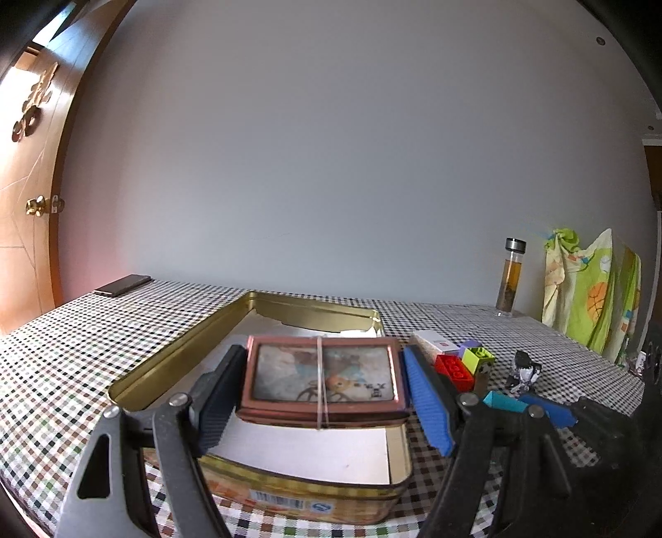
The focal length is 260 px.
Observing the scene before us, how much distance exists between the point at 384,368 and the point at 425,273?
0.55 m

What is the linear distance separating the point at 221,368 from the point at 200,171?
57.1cm

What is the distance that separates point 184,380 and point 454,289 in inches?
25.22

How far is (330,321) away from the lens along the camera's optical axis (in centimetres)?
36.2

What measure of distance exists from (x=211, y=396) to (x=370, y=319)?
29.3 cm

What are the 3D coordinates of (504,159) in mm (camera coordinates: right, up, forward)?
(536, 364, 542)

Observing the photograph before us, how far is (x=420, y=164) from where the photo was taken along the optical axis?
53.7 centimetres

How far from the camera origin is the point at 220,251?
0.55 m

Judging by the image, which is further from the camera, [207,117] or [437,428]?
[207,117]

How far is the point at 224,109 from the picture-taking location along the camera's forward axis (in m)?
0.47

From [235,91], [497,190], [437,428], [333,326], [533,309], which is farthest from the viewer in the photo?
[533,309]

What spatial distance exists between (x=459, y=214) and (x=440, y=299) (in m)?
0.23

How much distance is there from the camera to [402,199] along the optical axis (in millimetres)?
555

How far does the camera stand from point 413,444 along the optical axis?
167 mm

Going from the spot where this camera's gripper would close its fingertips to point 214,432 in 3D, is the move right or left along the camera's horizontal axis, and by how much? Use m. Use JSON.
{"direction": "left", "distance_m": 0.038}

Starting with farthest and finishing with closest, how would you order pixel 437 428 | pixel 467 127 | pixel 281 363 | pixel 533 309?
1. pixel 533 309
2. pixel 467 127
3. pixel 281 363
4. pixel 437 428

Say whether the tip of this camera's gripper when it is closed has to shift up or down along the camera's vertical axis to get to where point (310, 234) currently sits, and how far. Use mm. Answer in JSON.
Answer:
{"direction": "up", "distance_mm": 143}

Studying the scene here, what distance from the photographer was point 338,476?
0.13 metres

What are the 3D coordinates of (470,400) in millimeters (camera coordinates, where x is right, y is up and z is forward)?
(50, -40, 69)

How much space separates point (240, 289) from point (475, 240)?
614 mm

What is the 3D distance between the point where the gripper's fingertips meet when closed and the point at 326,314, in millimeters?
231

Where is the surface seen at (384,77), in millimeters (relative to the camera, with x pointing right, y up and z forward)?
(158, 526, 478)

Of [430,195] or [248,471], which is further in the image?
[430,195]

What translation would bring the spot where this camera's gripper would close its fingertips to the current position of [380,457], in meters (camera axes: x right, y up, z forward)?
(0.042, -0.093, 0.018)

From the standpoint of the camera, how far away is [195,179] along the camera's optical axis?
51.1cm

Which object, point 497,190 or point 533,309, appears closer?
point 497,190

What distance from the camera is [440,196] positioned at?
558 mm
